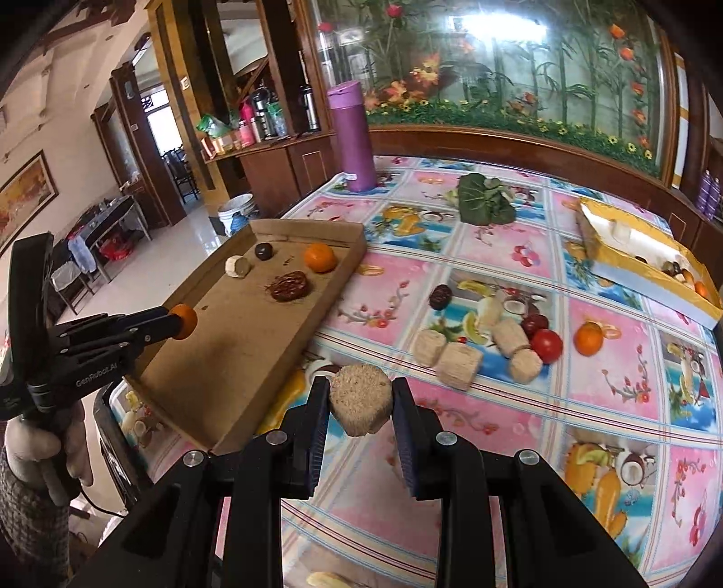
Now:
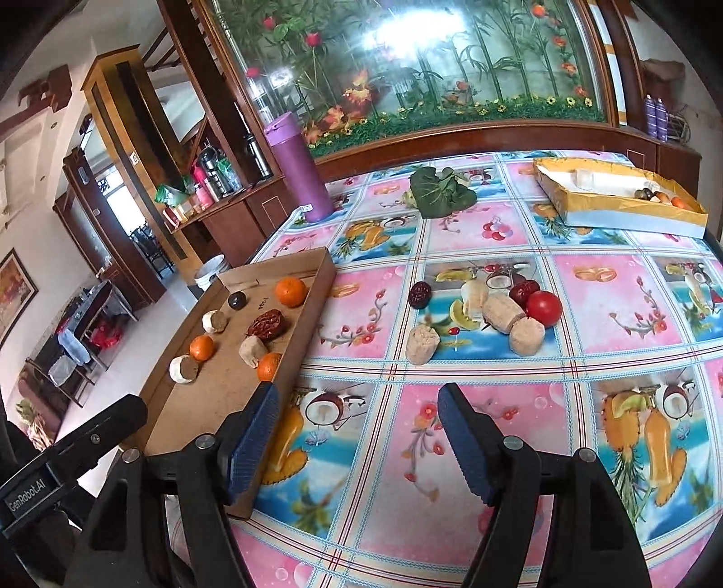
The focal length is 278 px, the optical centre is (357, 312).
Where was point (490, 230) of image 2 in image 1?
[519, 253]
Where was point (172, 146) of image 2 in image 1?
[226, 79]
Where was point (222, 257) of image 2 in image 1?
[250, 196]
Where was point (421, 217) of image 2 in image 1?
[459, 219]
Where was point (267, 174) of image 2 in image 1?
[315, 128]
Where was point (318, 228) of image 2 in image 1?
[357, 199]
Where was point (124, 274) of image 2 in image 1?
[148, 192]
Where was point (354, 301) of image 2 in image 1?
[378, 284]
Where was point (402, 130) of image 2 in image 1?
[460, 122]
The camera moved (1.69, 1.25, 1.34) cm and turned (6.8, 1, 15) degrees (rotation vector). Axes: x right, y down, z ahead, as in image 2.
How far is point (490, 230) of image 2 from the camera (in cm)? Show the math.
Match in image 1: (519, 253)
Lens distortion: too large to triangulate
Depth by eye ≈ 30.8 cm
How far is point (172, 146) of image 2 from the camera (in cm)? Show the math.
Match in image 1: (226, 79)
Lens distortion: too large to triangulate
Depth by eye ≈ 152.7 cm
